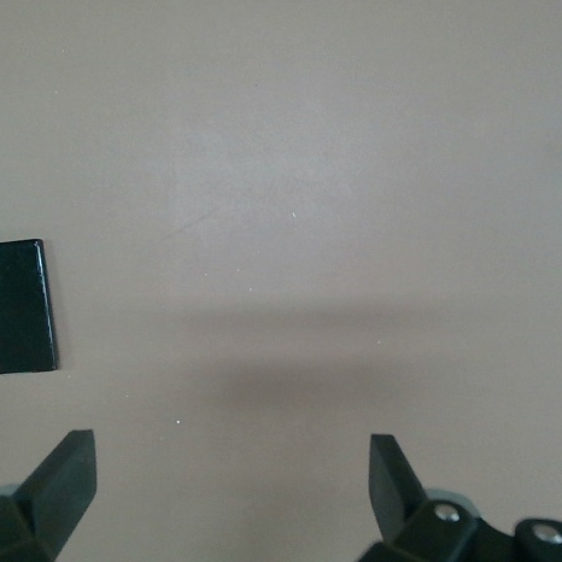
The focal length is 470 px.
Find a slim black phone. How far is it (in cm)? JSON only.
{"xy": [12, 265], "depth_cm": 54.1}
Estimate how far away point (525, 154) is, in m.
0.53
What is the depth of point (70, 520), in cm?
12.9
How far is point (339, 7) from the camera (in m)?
0.52
